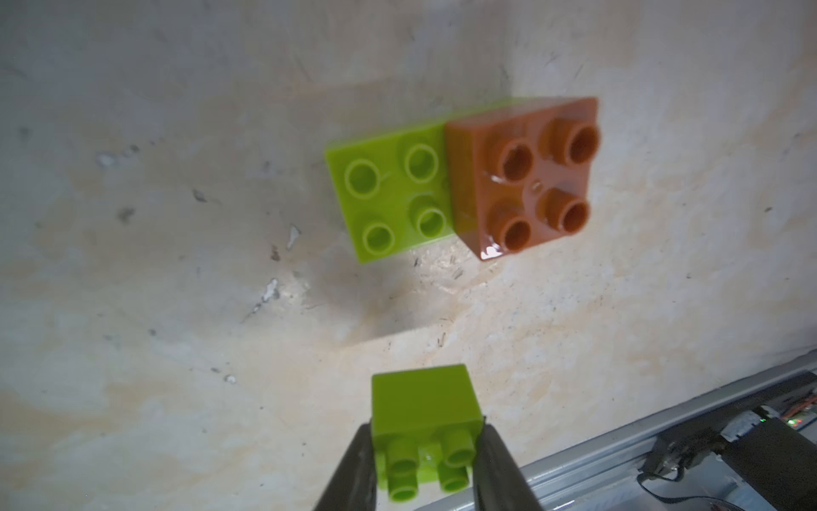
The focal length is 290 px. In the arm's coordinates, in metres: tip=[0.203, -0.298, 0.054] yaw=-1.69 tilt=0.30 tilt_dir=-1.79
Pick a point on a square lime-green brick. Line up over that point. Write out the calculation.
Square lime-green brick: at (424, 407)
Spot straight below the gripper: (417, 430)
Error right in the image ≈ 0.001 m
Error up in the image ≈ 0.016 m
Image right, in the arm's axes = (cos(yaw), sin(yaw)) = (cos(-1.69), sin(-1.69)) = (-0.119, -0.993)
Image up, in the arm's axes = (-sin(yaw), cos(yaw)) = (0.993, -0.119)
Move = error right · image right + error up · image up = 0.001 · (-0.119, -0.993) + 0.016 · (0.993, -0.119) = (0.016, -0.003) m
New position = tip + move = (0.203, -0.298) + (0.016, -0.003) = (0.219, -0.301) m
Distance to move = √(0.016² + (-0.003)²) = 0.016 m
Lined up before the move (within 0.02 m)? 0.016 < 0.02, so yes
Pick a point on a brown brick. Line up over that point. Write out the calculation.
Brown brick: at (526, 173)
Spot straight below the gripper: (417, 430)
Error right in the image ≈ 0.026 m
Error up in the image ≈ 0.077 m
Image right, in the arm's axes = (cos(yaw), sin(yaw)) = (cos(-1.69), sin(-1.69)) = (-0.119, -0.993)
Image up, in the arm's axes = (-sin(yaw), cos(yaw)) = (0.993, -0.119)
Move = error right · image right + error up · image up = 0.026 · (-0.119, -0.993) + 0.077 · (0.993, -0.119) = (0.073, -0.035) m
New position = tip + move = (0.203, -0.298) + (0.073, -0.035) = (0.276, -0.333) m
Distance to move = √(0.073² + (-0.035)²) = 0.081 m
Lined up before the move (within 0.02 m)? 0.081 ≥ 0.02, so no
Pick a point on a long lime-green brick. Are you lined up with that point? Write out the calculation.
Long lime-green brick: at (388, 199)
Spot straight below the gripper: (417, 430)
Error right in the image ≈ -0.002 m
Error up in the image ≈ 0.068 m
Image right, in the arm's axes = (cos(yaw), sin(yaw)) = (cos(-1.69), sin(-1.69)) = (-0.119, -0.993)
Image up, in the arm's axes = (-sin(yaw), cos(yaw)) = (0.993, -0.119)
Move = error right · image right + error up · image up = -0.002 · (-0.119, -0.993) + 0.068 · (0.993, -0.119) = (0.068, -0.006) m
New position = tip + move = (0.203, -0.298) + (0.068, -0.006) = (0.271, -0.304) m
Distance to move = √(0.068² + (-0.006)²) = 0.068 m
Lined up (within 0.02 m)? 0.068 ≥ 0.02, so no
